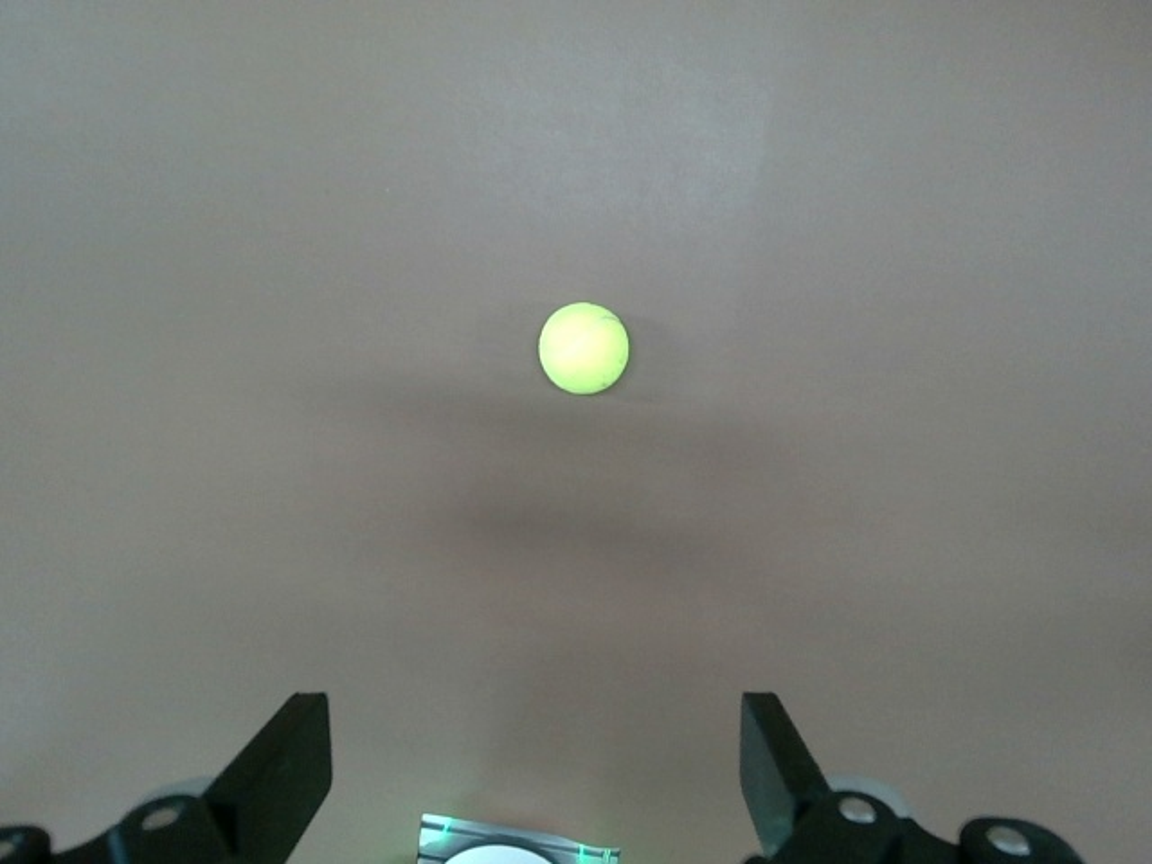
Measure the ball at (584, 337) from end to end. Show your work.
Real span ≈ 6.7 cm
Edge pixels: (584, 303), (584, 395)
Span in pixels = 395 - 303 = 92 px
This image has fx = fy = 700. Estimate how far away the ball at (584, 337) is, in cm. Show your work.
Depth = focal length * real span / span in pixels = 700 * 6.7 / 92 = 51.0 cm
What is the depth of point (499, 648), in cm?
61.5
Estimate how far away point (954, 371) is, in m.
0.54
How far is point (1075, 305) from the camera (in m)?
0.52
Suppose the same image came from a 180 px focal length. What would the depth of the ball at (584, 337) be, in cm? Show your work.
Depth = focal length * real span / span in pixels = 180 * 6.7 / 92 = 13.1 cm
